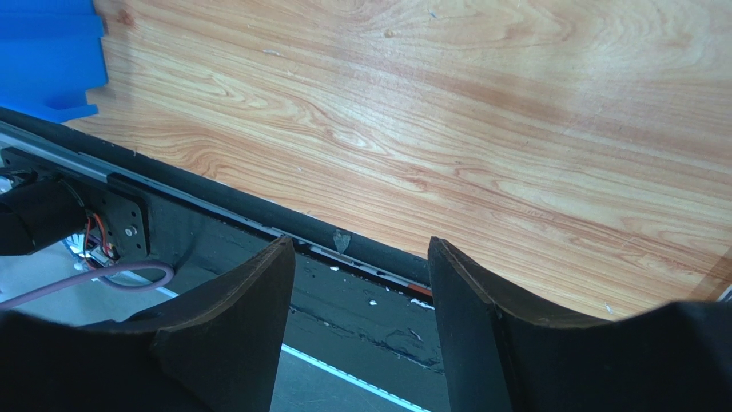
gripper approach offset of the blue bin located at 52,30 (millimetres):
180
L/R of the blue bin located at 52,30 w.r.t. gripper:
left
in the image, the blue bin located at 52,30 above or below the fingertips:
above
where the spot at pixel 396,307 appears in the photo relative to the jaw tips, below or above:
below
